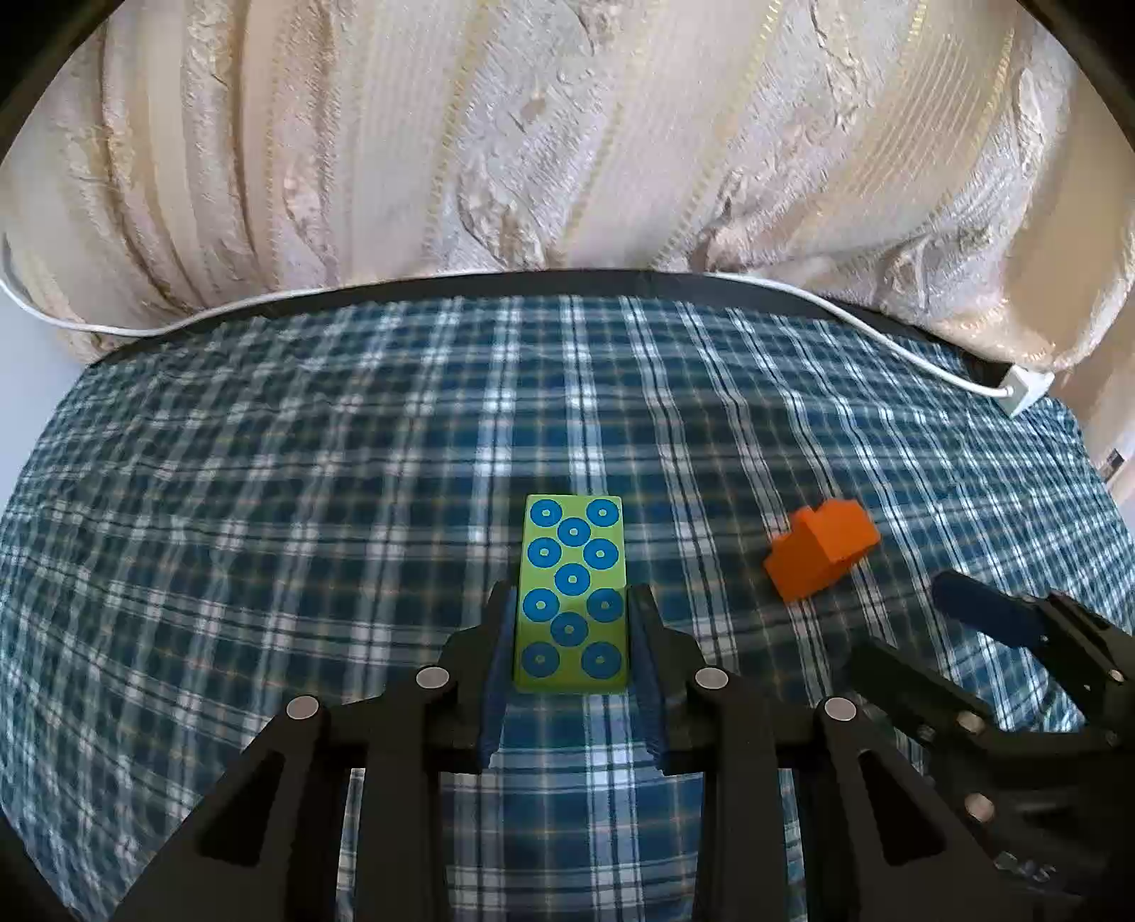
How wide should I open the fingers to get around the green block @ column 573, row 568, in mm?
I'd estimate 29mm.

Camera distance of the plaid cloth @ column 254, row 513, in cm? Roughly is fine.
The plaid cloth @ column 254, row 513 sits about 15cm away.

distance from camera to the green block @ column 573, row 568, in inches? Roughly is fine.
It's 5in away.

